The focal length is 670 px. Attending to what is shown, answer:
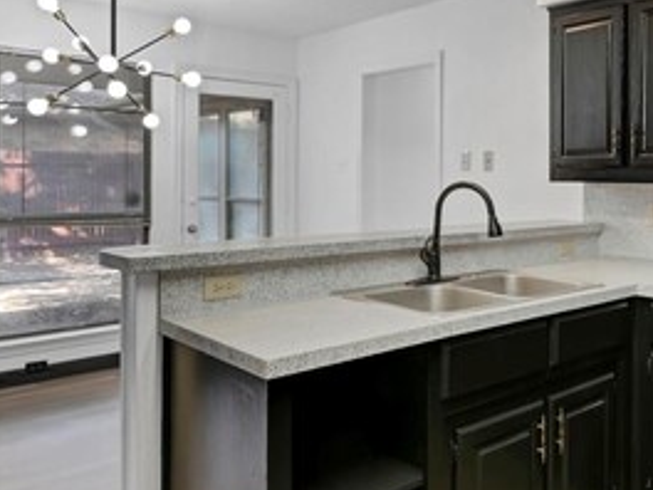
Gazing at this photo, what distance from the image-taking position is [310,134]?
6.09 metres

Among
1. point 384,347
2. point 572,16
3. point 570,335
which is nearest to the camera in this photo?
point 384,347

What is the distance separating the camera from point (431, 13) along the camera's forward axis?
15.1ft

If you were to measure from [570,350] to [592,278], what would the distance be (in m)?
0.51

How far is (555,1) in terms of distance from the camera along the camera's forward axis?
311 cm

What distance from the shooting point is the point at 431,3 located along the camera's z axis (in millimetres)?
4573

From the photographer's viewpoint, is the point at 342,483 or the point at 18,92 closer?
the point at 342,483

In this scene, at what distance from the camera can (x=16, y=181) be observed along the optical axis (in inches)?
208

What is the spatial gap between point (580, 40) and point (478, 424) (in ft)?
6.40

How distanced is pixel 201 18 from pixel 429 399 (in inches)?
177

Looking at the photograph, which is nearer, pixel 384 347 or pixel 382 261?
pixel 384 347

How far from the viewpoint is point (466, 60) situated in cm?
429

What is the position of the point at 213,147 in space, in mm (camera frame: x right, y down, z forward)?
(-891, -878, 6238)

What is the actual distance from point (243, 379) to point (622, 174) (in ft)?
6.41

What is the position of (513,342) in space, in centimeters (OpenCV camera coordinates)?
(60, 31, 209)

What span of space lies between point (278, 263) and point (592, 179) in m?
1.61

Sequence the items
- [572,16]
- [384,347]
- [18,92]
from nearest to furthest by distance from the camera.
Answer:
1. [384,347]
2. [572,16]
3. [18,92]

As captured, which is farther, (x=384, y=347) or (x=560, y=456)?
(x=560, y=456)

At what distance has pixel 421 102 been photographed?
16.5 feet

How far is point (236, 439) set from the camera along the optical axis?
1855 mm

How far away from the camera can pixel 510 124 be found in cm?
394

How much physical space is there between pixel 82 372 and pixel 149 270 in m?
3.69

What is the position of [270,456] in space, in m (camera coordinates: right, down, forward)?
(-0.10, 0.49, 1.72)
